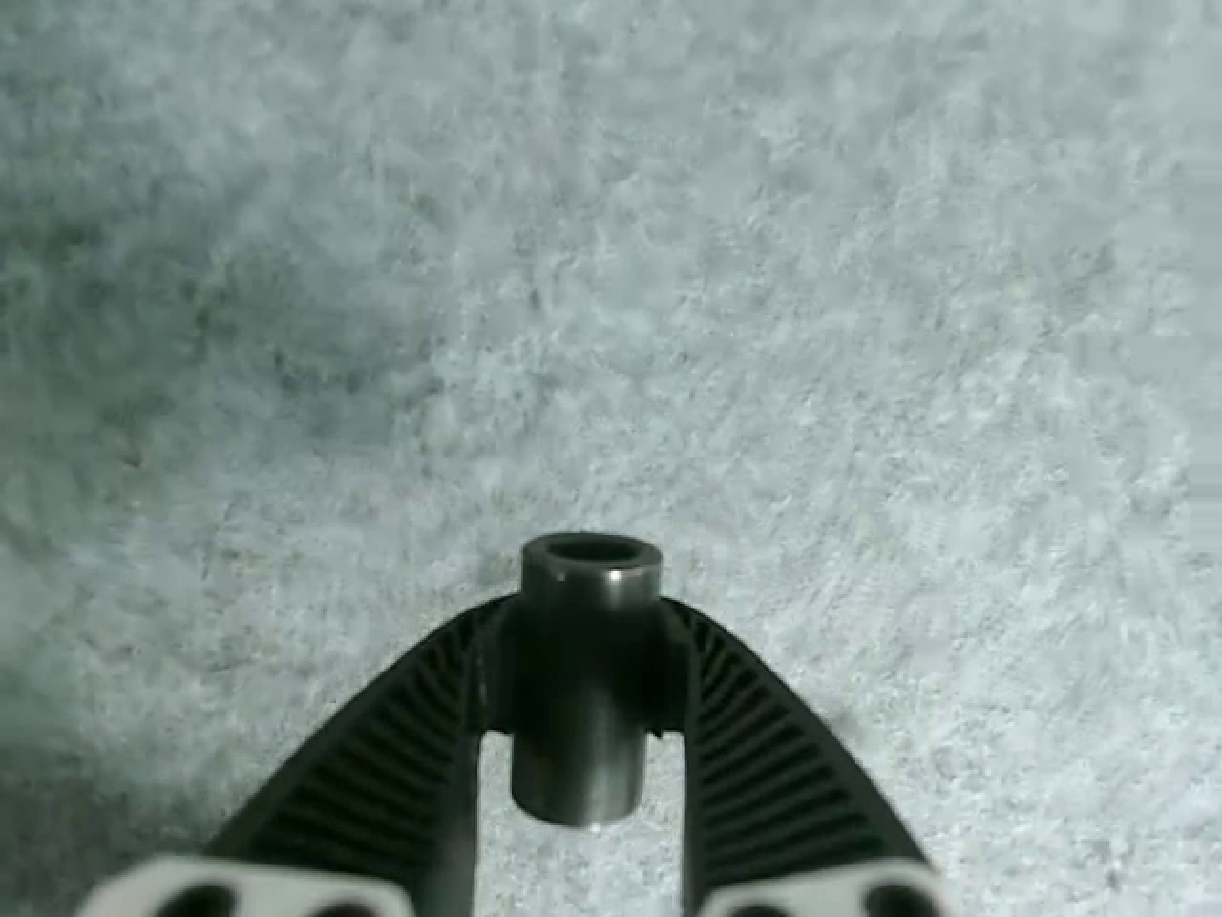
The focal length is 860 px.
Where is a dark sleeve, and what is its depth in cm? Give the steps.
Position in the image: (583, 734)
Edges: (585, 533), (585, 826)
Size in the image = 826 − 533 = 293 px
True size ≈ 4.1 cm
Depth = focal length × true size ÷ size in the image = 860 × 4.1 ÷ 293 = 12.0 cm
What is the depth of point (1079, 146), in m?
0.205
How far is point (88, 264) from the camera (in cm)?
17.5
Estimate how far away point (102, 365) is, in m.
0.178
